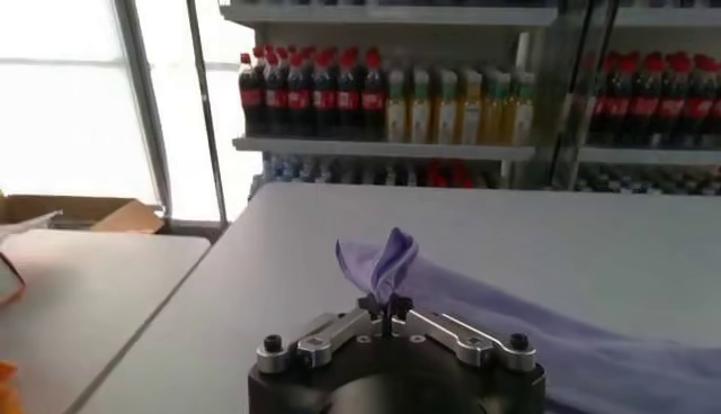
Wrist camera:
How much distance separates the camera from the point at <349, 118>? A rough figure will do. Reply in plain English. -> Depth: 108 cm.
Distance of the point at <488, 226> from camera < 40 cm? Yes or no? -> No
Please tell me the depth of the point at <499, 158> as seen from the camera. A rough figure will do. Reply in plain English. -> Estimated at 107 cm.
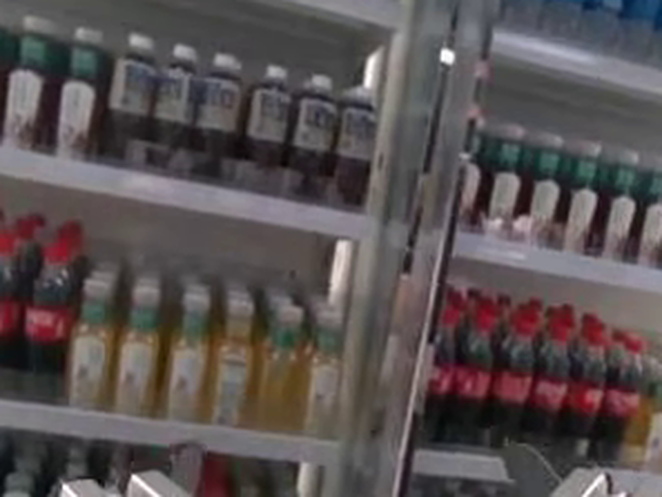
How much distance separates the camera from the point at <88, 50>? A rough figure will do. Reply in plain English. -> Depth: 109 cm.
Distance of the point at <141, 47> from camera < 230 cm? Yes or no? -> Yes
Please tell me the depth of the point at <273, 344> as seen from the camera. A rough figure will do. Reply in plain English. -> Estimated at 115 cm.
